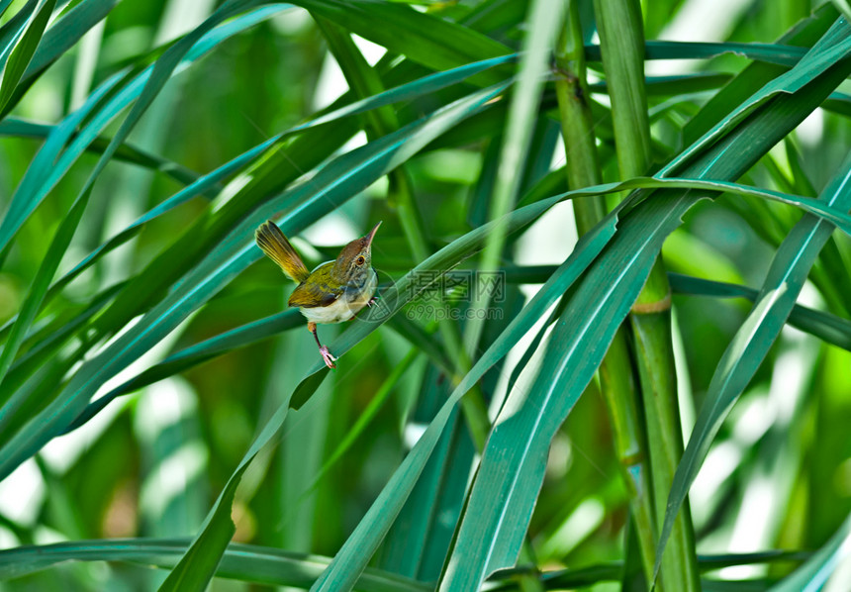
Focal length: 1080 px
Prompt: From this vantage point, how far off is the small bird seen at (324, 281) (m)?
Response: 0.772

